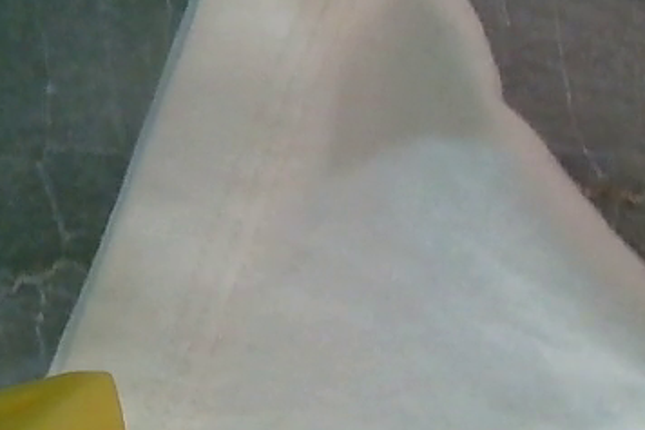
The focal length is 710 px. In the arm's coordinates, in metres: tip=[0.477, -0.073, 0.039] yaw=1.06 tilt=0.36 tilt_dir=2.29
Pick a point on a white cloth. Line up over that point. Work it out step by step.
White cloth: at (381, 345)
Going straight down, the gripper lands at: (404, 322)
Gap right in the picture: about -0.003 m
Gap up in the picture: about -0.004 m
Picture right, in the arm's axes = (cos(yaw), sin(yaw)) = (cos(1.06), sin(1.06)) = (0.489, 0.872)
Picture up, in the arm's axes = (-sin(yaw), cos(yaw)) = (-0.872, 0.489)
Move = gap right * picture right + gap up * picture up = -0.003 * (0.489, 0.872) + (-0.004) * (-0.872, 0.489) = (0.002, -0.005) m
New position = tip + move = (0.477, -0.073) + (0.002, -0.005) = (0.479, -0.078) m
Length of the move = sqrt(0.002^2 + (-0.005)^2) = 0.005 m
Lined up before moving (within 0.02 m)? 0.005 < 0.02, so yes
